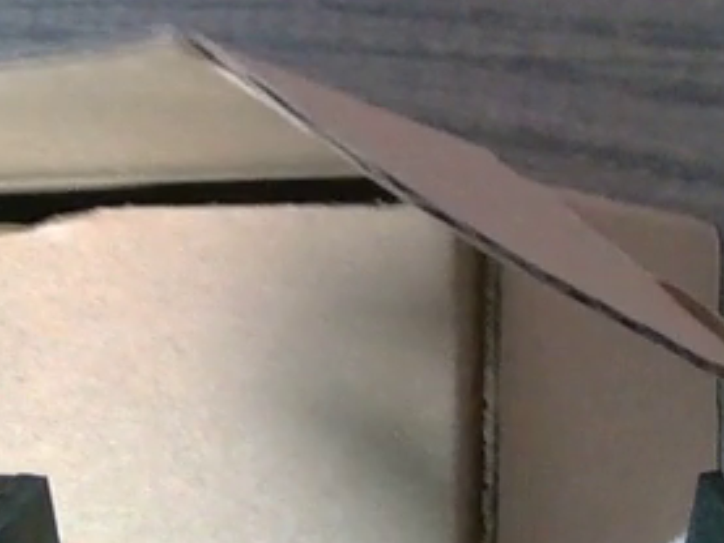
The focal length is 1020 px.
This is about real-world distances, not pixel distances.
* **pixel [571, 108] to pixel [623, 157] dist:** 15 millimetres
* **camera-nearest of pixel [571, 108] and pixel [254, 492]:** pixel [254, 492]
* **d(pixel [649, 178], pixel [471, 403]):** 101 millimetres
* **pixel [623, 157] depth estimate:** 197 millimetres
